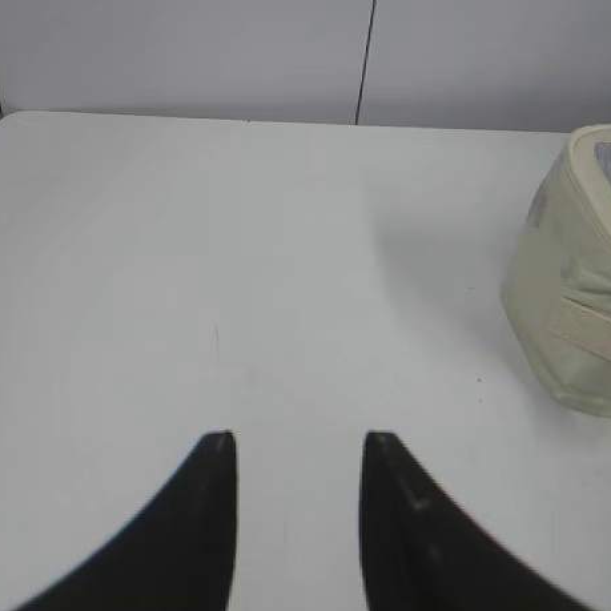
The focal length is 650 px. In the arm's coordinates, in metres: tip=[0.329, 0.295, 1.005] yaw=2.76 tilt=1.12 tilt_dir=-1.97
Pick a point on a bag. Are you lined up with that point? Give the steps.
Bag: pixel (603, 320)
Going straight down, the gripper lands: below the image
Error right in the image ≈ 0.192 m
Error up in the image ≈ 0.204 m
Image right, in the arm's axes = (cos(yaw), sin(yaw)) = (cos(2.76), sin(2.76)) = (-0.928, 0.372)
Image up, in the arm's axes = (-sin(yaw), cos(yaw)) = (-0.372, -0.928)
Move = error right * image right + error up * image up = 0.192 * (-0.928, 0.372) + 0.204 * (-0.372, -0.928) = (-0.254, -0.118) m
New position = tip + move = (0.329, 0.295) + (-0.254, -0.118) = (0.075, 0.177) m
Length of the move = sqrt((-0.254)^2 + (-0.118)^2) = 0.280 m
Lined up (within 0.02 m)? 0.280 >= 0.02, so no
